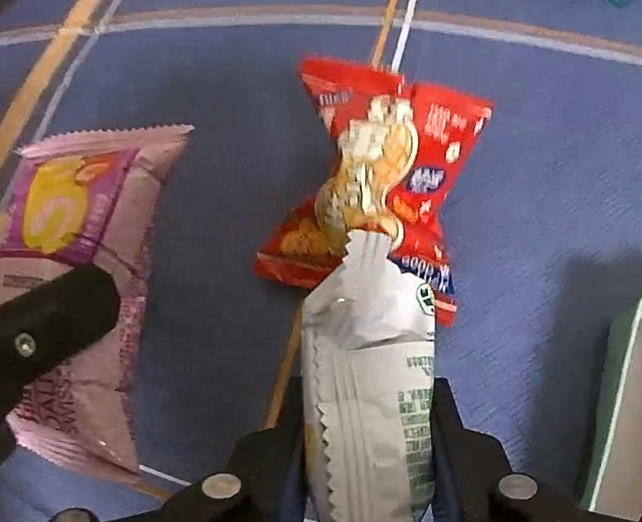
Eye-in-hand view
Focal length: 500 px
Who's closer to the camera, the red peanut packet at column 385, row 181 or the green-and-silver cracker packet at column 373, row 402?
green-and-silver cracker packet
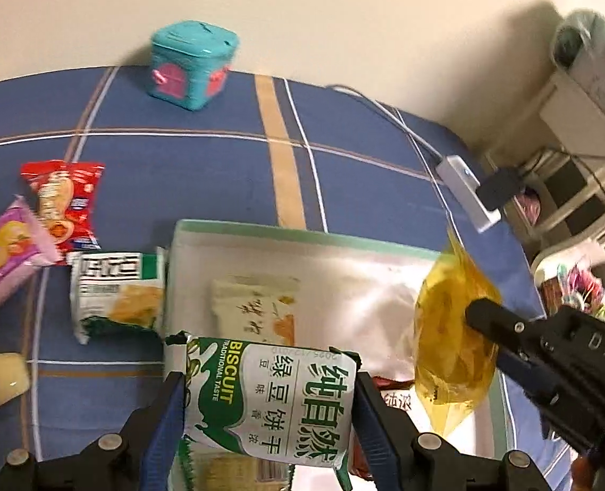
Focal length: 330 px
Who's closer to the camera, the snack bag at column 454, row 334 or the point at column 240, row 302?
snack bag at column 454, row 334
